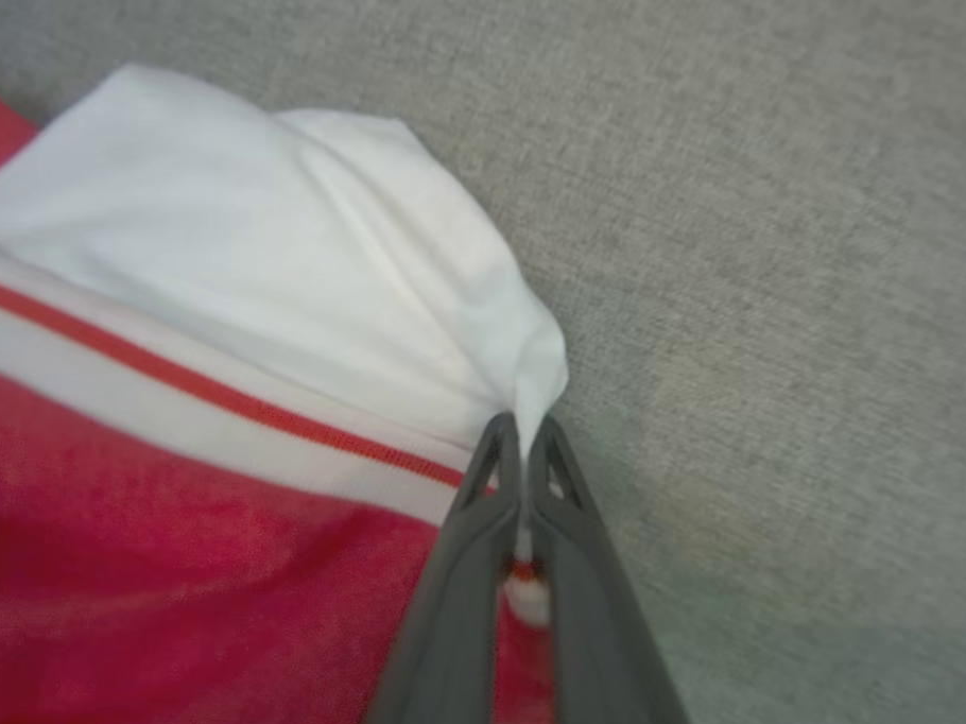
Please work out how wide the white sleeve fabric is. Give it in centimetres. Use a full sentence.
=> A grasp on the white sleeve fabric requires a jaw opening of about 5.4 centimetres.
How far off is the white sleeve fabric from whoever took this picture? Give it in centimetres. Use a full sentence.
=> The white sleeve fabric sits 10.3 centimetres from the camera.
